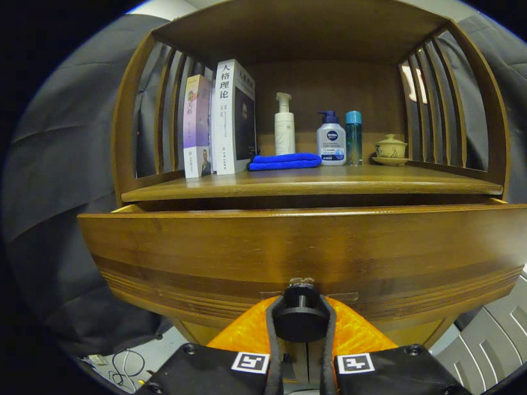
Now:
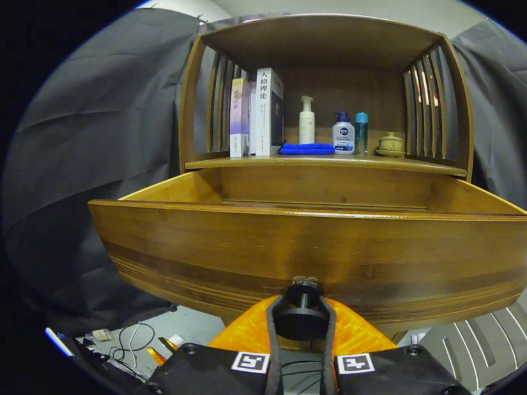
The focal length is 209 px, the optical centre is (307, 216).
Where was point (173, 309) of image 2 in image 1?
[158, 336]
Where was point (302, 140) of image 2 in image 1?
[279, 150]
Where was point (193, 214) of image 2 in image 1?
moved
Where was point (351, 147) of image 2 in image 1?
[341, 155]
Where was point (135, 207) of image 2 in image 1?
moved
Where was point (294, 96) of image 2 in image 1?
[268, 96]
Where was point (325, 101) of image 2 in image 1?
[307, 100]
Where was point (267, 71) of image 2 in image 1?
[230, 63]
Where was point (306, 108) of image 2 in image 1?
[282, 108]
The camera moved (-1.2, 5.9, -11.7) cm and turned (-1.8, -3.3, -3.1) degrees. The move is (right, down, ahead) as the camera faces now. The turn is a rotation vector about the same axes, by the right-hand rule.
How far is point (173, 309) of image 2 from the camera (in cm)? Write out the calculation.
Same point in image 1: (158, 336)
Lens distortion: too large to triangulate
Estimated depth ≈ 85.3 cm
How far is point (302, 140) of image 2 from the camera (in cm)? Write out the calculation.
Same point in image 1: (279, 150)
Lens distortion: too large to triangulate
Estimated depth ≈ 52.4 cm
